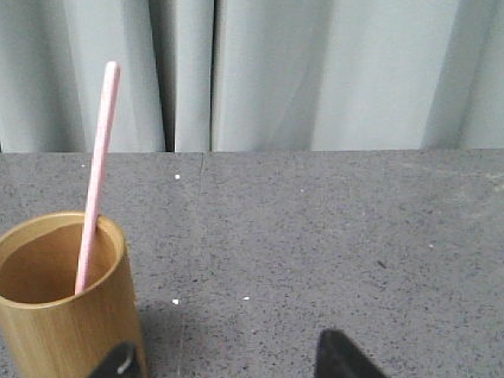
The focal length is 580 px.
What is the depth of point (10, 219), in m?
0.57
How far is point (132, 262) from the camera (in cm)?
52.0
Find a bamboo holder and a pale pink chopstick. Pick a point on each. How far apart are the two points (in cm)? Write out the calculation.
Bamboo holder: at (58, 332), depth ~ 31.0 cm
Pale pink chopstick: at (106, 109), depth ~ 34.5 cm
Gap in the image plane ~ 12.5 cm
Depth gap = 34.5 - 31.0 = 3.5 cm
Straight-line distance = sqrt(gap in the image plane**2 + depth gap**2) = sqrt(12.5**2 + 3.5**2) = 13.0 cm
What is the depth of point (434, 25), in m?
0.58
